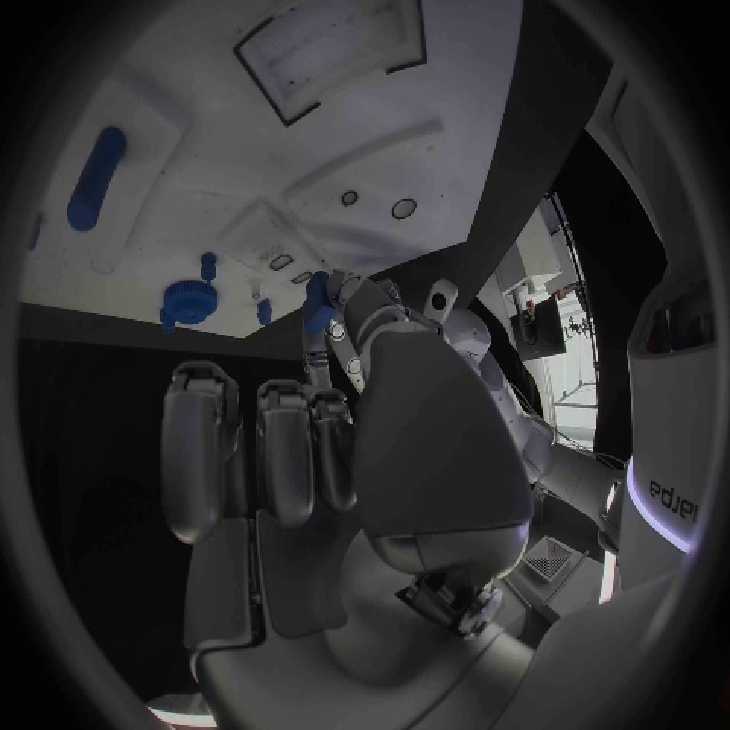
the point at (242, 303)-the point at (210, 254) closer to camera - The point at (210, 254)
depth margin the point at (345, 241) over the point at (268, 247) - 25 millimeters
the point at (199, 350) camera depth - 338 millimeters
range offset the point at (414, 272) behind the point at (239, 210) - 178 millimeters
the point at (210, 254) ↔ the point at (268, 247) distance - 54 millimeters
